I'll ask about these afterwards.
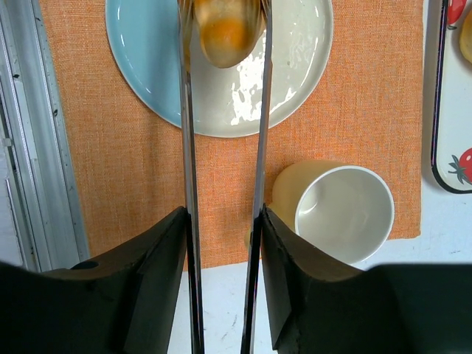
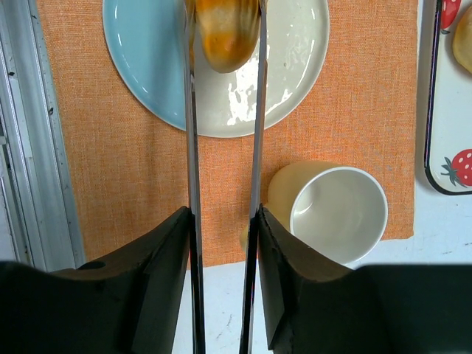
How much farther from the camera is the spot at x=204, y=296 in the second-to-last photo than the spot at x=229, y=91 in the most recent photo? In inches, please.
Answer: 1.7 inches
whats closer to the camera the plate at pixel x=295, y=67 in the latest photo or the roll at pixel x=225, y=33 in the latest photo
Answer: the roll
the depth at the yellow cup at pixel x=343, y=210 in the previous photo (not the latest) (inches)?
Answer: 10.6 inches
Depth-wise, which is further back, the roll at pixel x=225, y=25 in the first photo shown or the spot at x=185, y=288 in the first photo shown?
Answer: the spot at x=185, y=288 in the first photo shown
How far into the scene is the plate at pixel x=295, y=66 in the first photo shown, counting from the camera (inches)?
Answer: 11.2 inches
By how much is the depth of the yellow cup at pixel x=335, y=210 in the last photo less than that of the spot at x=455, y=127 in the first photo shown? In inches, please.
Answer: 2.2 inches
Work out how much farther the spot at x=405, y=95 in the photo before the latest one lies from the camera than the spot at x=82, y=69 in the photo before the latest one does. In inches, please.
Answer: 1.7 inches
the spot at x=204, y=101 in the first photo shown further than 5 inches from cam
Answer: yes
